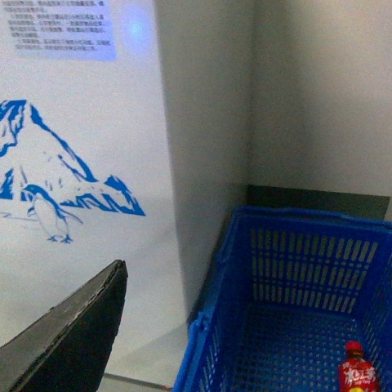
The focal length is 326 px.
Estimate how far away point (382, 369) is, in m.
0.591
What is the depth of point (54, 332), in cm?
6.9
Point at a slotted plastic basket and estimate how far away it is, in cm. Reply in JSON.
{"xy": [312, 261], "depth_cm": 68.9}
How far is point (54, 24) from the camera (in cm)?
26.0
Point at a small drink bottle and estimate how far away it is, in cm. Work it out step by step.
Pixel: (360, 375)
Edge pixels: (339, 366), (372, 366)
Apparent size = 372 - 339 = 33 px
True size ≈ 6.0 cm
Depth = focal length × true size / apparent size = 326 × 6.0 / 33 = 59.3 cm
